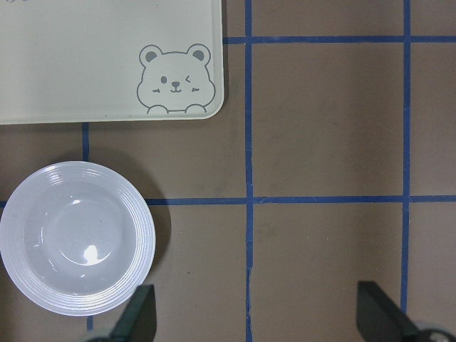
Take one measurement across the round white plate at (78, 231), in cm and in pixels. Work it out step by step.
Actual size ≈ 22.2 cm
Edge pixels: (77, 162), (77, 315)
Size in pixels = 315 - 162 = 153 px
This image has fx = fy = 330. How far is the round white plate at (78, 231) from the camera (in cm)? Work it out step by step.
Distance = focal length * actual size / size in pixels = 330 * 22.2 / 153 = 47.9 cm
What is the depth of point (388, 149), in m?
0.499
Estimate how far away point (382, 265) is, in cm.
50.5
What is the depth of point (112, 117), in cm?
49.2
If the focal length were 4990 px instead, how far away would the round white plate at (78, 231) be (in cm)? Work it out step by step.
Distance = focal length * actual size / size in pixels = 4990 * 22.2 / 153 = 724.0 cm
